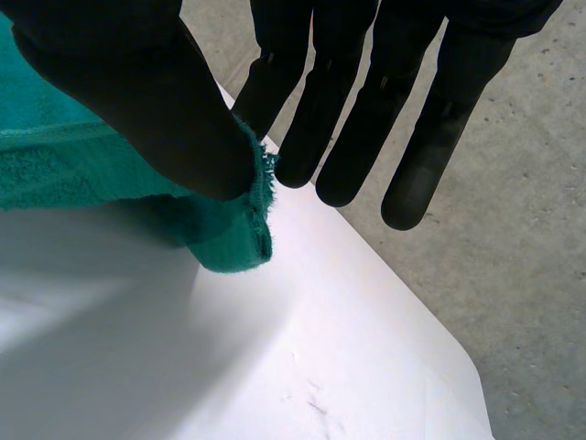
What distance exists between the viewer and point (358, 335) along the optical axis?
378mm

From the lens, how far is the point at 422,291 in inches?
24.00

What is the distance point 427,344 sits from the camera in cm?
50.1

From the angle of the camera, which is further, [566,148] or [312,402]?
[566,148]

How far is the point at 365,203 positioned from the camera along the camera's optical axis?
2.020ft

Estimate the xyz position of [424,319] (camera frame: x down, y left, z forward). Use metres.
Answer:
(0.160, -0.210, 0.560)

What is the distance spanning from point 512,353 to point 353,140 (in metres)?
0.606

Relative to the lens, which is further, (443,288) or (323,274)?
(443,288)

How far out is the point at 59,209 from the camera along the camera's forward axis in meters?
0.224

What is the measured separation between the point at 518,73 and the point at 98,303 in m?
0.584

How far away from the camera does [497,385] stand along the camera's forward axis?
0.592m

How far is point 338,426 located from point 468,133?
45.7cm

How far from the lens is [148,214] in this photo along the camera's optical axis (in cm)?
27.6

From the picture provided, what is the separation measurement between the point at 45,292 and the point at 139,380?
6.7cm

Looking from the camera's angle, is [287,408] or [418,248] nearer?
[287,408]

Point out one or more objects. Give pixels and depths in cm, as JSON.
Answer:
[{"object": "concrete floor", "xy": [514, 274], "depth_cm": 55.2}]

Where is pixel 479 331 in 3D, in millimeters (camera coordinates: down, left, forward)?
(187, -311, 587)

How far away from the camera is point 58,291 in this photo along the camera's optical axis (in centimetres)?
19.1
